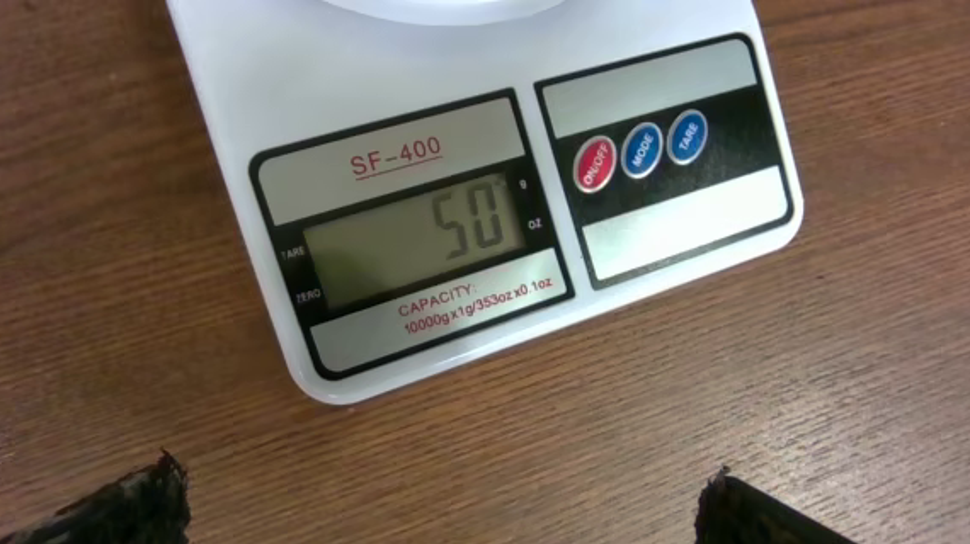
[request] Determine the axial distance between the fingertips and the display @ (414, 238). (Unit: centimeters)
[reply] 5.8 centimeters
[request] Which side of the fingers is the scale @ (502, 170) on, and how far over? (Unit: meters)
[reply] right 0.014 meters
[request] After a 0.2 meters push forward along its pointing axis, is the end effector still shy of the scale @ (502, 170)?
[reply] no
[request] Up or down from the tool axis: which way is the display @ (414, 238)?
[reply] up
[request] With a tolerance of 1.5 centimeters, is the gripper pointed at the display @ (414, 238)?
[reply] no
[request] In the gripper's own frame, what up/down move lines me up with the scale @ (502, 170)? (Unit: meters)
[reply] up 0.042 meters
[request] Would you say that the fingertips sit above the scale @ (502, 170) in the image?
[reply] no
